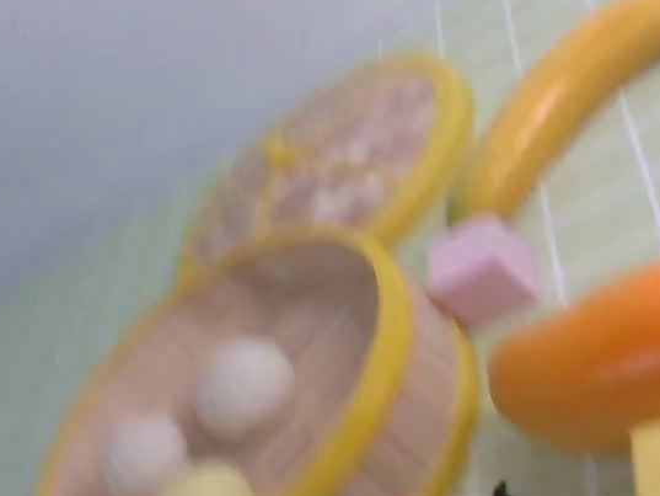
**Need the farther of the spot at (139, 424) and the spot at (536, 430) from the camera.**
The spot at (139, 424)

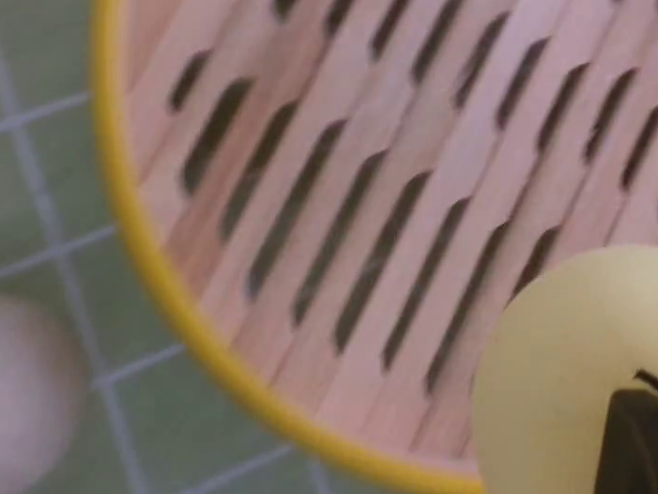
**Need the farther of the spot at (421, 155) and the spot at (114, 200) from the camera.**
The spot at (421, 155)

